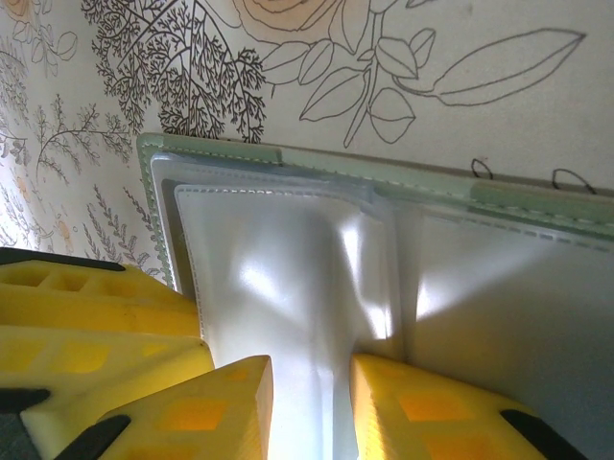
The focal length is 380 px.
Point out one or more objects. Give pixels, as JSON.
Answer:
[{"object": "floppy clear sleeve", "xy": [288, 287]}]

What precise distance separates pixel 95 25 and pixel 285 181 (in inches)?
3.69

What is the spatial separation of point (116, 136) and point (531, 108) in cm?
13.5

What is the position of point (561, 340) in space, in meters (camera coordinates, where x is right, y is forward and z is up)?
(0.042, 0.062, -0.019)

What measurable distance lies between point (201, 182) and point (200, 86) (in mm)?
25

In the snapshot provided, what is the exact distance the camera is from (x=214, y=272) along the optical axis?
10.4cm

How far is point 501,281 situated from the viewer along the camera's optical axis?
0.065 meters

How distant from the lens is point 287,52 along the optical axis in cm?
7.9

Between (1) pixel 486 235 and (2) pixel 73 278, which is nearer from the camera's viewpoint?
(1) pixel 486 235

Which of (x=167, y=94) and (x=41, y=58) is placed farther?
(x=41, y=58)

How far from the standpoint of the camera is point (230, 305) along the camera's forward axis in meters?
0.105

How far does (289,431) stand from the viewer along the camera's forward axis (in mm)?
113

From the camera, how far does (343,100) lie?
74mm

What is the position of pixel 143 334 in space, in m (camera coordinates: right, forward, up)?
(-0.041, 0.091, -0.026)

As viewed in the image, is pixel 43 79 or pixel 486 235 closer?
pixel 486 235

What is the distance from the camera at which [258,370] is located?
0.081 metres

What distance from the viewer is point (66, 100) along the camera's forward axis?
0.506 feet

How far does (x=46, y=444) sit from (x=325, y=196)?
2.69 inches
